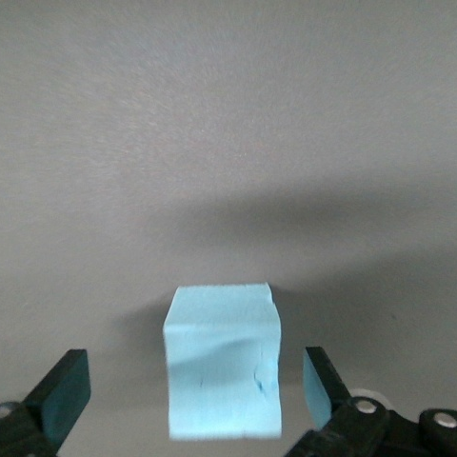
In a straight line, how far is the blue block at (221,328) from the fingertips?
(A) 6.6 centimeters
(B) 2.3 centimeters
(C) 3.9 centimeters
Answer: (B)
